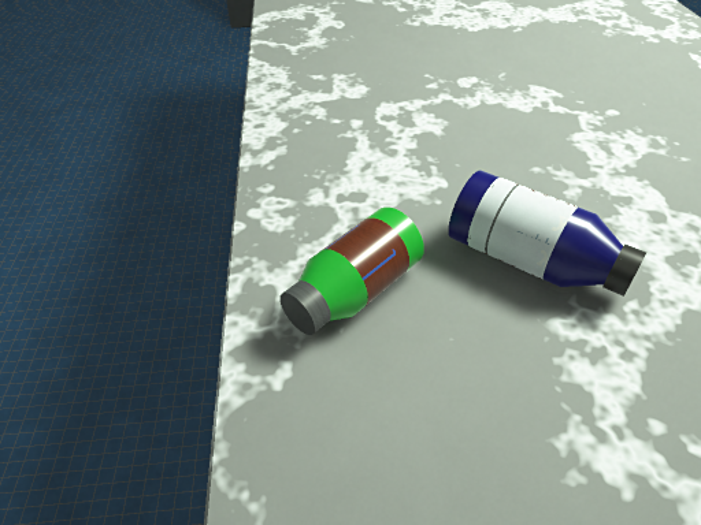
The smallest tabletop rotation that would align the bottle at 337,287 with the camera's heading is 44 deg.
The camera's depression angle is 45 deg.
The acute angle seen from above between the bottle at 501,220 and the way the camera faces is 53 deg.
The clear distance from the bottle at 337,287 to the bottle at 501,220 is 29mm.
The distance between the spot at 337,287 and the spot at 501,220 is 116mm.
